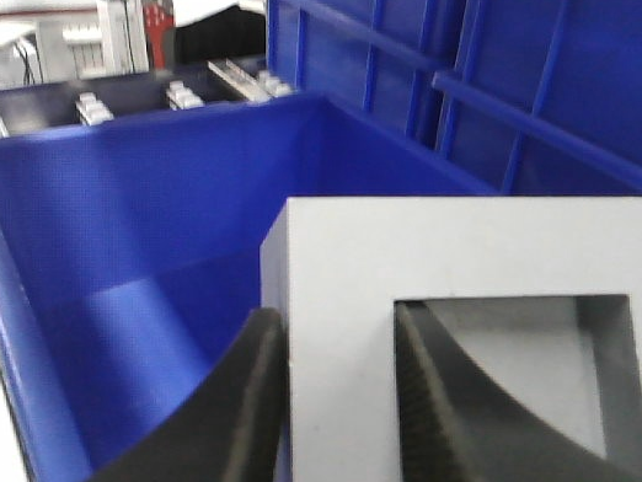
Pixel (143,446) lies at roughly 7.5 cm from the camera.
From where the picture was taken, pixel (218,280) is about 60.1 cm away.
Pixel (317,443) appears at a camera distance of 11.1 cm.
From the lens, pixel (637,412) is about 12.3 cm away.
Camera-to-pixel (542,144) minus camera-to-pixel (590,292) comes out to 47.6 cm.
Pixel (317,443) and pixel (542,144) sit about 55.4 cm from each other.
